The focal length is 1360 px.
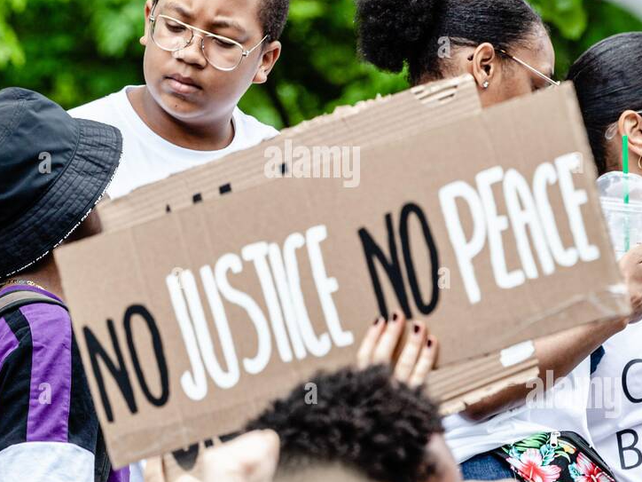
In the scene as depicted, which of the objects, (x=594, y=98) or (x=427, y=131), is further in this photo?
(x=594, y=98)

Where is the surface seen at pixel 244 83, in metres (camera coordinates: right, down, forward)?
(-0.18, -0.36, 3.15)

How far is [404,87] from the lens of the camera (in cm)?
488

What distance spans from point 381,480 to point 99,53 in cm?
686

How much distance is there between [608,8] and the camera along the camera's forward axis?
723 cm

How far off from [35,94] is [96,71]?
5829mm

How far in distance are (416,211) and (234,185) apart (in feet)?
0.89

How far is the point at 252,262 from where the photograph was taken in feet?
6.53

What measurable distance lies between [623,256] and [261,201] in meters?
0.89

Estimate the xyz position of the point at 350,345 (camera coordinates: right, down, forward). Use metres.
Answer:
(0.04, 0.15, 1.97)

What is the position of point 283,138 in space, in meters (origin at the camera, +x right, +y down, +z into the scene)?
(-0.06, -0.15, 2.02)

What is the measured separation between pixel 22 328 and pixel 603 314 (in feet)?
2.99

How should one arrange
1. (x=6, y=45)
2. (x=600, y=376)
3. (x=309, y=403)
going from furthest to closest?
(x=6, y=45) > (x=600, y=376) > (x=309, y=403)

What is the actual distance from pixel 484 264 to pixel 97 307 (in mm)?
572

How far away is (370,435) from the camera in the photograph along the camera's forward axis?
6.08 ft

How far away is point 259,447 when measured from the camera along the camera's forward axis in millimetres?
1840

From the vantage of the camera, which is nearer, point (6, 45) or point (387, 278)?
point (387, 278)

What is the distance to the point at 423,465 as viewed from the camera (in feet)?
6.13

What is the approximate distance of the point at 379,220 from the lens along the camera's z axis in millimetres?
1974

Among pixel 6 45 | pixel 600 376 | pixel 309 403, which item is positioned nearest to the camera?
pixel 309 403

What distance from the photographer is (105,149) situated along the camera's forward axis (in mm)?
2391

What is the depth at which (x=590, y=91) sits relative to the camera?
125 inches

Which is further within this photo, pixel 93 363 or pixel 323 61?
pixel 323 61
